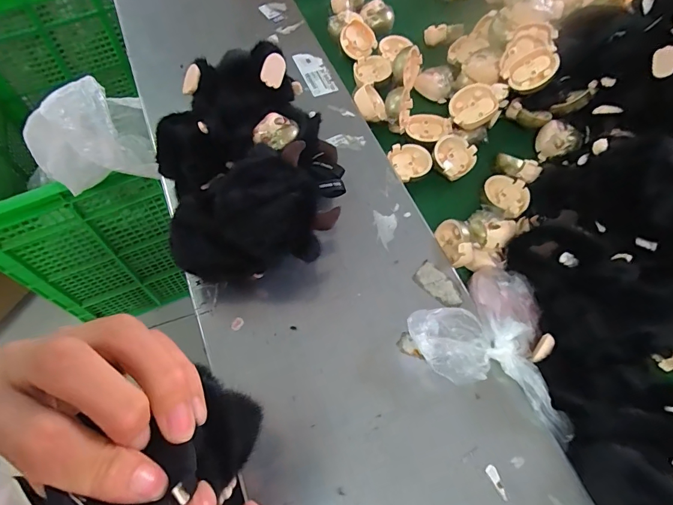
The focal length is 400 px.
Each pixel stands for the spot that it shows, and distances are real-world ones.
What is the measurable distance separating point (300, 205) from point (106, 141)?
0.258m

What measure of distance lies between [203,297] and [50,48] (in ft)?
3.321

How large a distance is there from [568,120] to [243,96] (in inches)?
14.79

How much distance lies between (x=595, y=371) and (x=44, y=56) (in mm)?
1277

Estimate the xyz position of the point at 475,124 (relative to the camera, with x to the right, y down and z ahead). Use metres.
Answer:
(0.150, -0.141, 0.481)

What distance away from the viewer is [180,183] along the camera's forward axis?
0.385 meters

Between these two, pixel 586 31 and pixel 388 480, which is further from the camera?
pixel 586 31

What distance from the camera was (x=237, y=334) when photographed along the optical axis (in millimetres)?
341

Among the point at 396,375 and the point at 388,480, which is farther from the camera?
the point at 396,375

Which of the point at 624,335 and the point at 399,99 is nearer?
the point at 624,335

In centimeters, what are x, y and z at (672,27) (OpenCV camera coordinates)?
(31.1, -21.0, 43.8)

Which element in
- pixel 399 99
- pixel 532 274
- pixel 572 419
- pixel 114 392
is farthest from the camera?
pixel 399 99

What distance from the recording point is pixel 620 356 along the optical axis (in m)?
0.324

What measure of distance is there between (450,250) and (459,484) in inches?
8.41

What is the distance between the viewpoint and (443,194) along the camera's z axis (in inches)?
18.65

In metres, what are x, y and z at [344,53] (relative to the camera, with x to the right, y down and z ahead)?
(0.005, -0.265, 0.560)

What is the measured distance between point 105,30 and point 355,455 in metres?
1.155

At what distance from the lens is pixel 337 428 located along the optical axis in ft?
1.021

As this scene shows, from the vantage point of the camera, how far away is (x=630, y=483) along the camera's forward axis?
287mm

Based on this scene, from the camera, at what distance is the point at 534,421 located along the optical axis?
32.6 centimetres

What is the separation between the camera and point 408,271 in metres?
0.384

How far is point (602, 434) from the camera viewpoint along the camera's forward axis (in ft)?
1.017

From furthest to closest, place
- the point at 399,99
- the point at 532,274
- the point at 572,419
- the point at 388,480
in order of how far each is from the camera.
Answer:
1. the point at 399,99
2. the point at 532,274
3. the point at 572,419
4. the point at 388,480
